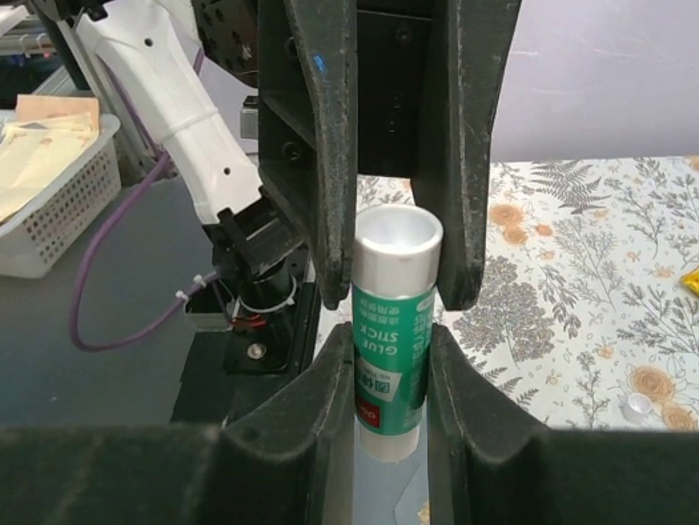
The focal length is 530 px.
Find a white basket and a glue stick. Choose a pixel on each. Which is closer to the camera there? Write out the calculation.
White basket: at (23, 248), depth: about 60.4 cm
Glue stick: at (398, 236), depth: about 10.8 cm
Depths: 10.8 < 60.4
Closer: glue stick
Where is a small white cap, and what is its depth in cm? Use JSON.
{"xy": [635, 405], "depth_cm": 48.0}
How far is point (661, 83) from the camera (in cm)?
72.7
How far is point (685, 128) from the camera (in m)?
0.776
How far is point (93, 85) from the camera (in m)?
0.702
